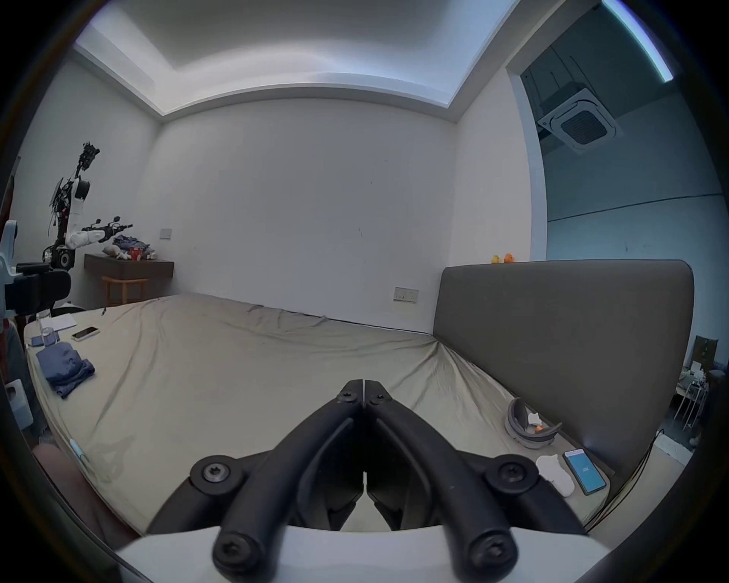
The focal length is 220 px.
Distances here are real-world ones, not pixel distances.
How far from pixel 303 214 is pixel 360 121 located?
0.923m

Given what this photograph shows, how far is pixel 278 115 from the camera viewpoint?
4.452ft

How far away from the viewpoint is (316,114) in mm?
1375

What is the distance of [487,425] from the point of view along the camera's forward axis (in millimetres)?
452

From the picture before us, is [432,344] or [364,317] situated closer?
[432,344]

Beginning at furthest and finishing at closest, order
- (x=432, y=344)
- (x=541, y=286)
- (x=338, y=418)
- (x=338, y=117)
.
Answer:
(x=338, y=117)
(x=432, y=344)
(x=541, y=286)
(x=338, y=418)

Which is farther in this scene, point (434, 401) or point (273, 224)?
point (273, 224)

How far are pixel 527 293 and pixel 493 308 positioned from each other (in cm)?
21.8

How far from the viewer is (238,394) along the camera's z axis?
456mm

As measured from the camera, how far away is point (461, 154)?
1.355 m

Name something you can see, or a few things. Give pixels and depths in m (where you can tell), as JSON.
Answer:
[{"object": "blue shirt", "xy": [64, 366]}, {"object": "phone", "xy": [585, 471]}, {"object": "grey headset", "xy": [526, 436], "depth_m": 0.342}, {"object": "white cloth", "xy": [556, 473]}]

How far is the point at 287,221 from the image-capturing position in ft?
4.734

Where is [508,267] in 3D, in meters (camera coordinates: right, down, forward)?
(0.595, -0.103, 0.759)

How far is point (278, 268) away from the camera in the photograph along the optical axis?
146.6 centimetres

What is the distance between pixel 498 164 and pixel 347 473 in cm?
136.5

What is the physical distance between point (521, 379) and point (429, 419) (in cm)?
38.9

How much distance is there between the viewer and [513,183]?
801 mm

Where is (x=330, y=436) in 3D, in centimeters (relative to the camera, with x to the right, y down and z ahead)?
(-1.2, 5.0, 6.4)
